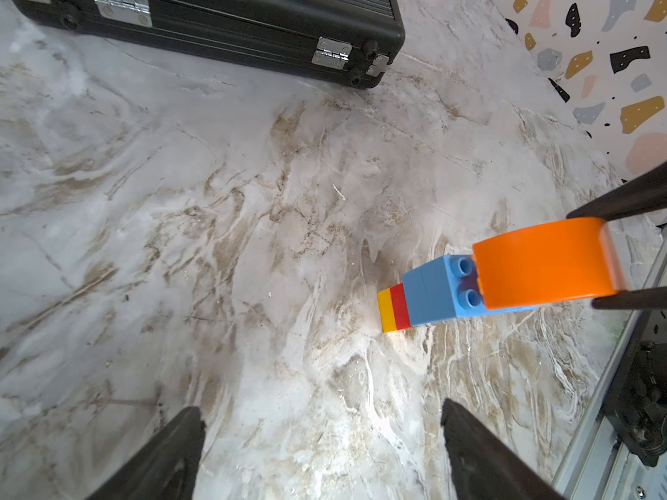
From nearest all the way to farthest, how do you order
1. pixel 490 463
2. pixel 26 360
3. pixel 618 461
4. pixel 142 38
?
pixel 490 463, pixel 26 360, pixel 142 38, pixel 618 461

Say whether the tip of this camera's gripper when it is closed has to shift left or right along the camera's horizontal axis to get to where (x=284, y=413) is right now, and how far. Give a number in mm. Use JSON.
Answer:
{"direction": "left", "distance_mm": 30}

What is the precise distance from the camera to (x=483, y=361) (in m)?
0.26

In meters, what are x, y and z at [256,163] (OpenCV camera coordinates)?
(-0.066, -0.068, 0.237)

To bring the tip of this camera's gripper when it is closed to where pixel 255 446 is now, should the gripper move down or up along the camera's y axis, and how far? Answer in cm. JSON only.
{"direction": "down", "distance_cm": 6.4}

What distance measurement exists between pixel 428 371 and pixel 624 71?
1.947 ft

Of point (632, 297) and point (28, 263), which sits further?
point (28, 263)

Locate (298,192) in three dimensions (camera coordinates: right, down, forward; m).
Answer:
(-0.031, -0.046, 0.244)

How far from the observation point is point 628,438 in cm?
29.5

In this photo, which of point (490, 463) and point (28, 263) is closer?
point (490, 463)

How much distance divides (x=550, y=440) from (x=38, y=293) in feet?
1.36

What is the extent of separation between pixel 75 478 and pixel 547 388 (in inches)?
14.87

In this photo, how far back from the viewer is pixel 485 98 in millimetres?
408

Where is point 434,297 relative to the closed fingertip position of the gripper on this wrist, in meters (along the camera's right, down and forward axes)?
(0.060, -0.028, 0.066)

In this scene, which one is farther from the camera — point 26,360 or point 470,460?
point 26,360

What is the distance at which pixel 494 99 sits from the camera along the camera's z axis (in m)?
0.42

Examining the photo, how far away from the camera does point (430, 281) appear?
162 mm

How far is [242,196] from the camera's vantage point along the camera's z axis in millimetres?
223

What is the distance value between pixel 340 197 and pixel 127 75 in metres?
0.19

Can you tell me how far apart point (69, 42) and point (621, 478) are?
23.91 inches

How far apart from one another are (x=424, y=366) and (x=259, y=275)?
154 mm

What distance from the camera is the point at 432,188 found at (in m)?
0.31

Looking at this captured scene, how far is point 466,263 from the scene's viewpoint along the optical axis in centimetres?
15.4

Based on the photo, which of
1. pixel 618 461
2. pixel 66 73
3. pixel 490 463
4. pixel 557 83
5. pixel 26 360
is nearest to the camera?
pixel 490 463

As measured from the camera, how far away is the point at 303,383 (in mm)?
196

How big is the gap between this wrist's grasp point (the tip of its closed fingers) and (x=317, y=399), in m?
0.11

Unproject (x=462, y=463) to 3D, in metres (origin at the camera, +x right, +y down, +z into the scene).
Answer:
(0.037, 0.057, 0.080)
